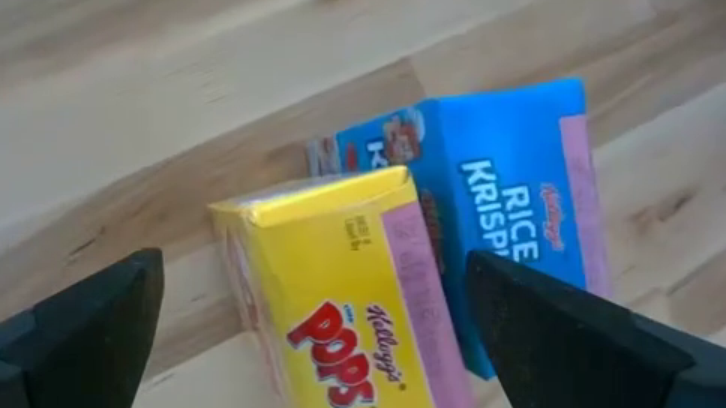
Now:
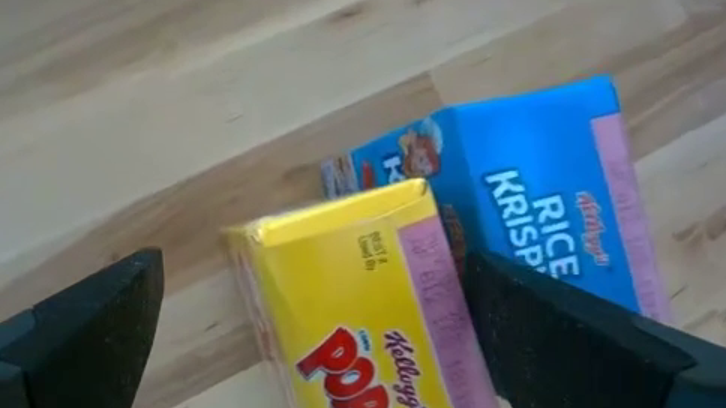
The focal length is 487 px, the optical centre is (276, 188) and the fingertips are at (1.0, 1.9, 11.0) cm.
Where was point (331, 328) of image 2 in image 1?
[319, 302]
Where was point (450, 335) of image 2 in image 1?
[425, 309]
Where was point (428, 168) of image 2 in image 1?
[409, 154]
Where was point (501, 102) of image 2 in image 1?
[480, 97]
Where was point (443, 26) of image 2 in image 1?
[426, 12]
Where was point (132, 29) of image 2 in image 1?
[120, 6]
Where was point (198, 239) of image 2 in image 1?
[184, 215]
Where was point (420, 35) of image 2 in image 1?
[403, 20]
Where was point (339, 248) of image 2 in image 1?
[327, 229]
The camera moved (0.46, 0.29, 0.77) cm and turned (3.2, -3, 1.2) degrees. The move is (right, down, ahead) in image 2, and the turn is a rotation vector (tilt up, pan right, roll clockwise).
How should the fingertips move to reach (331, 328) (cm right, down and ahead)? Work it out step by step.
Same point in image 1: (319, 302)
Lens distortion: small
Without the rotation = (319, 302) rotated by (-3.2, 3, -1.2) degrees = (348, 331)
Shift in x = 348 - 331 = 17 px
Pixels from centre = 348 - 276 = 72 px
Depth = (focal length · move right - pixels from centre · move ahead) / shift = (487 · 0.46 - 72 · 0.77) / 17 = (224.02 - 55.44) / 17 = 168.58 / 17 = 9.9 cm
Right of the camera = (x - centre x) · depth / focal length = (331 - 276) · 9.9 / 487 = 1.1 cm
Down from the camera = (y - centre y) · depth / focal length = (328 - 188) · 9.9 / 487 = 2.8 cm
From the fingertips = (right, down, depth) - fingertips = (1.1, 2.8, 9.9) - (1.0, 1.9, 11.0) = (0.1, 0.9, -1.1) cm
Between the fingers? yes
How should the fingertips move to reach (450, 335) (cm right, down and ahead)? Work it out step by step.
Same point in image 1: (425, 309)
Lens distortion: small
Without the rotation = (425, 309) rotated by (-3.2, 3, -1.2) degrees = (459, 337)
Shift in x = 459 - 450 = 9 px, too small to triangulate
Estimated depth ≈ 10.3 cm
Right of the camera = (x - centre x) · depth / focal length = (450 - 276) · 10.3 / 487 = 3.7 cm
Down from the camera = (y - centre y) · depth / focal length = (335 - 188) · 10.3 / 487 = 3.1 cm
From the fingertips = (right, down, depth) - fingertips = (3.7, 3.1, 10.3) - (1.0, 1.9, 11.0) = (2.7, 1.2, -0.7) cm
Between the fingers? maybe
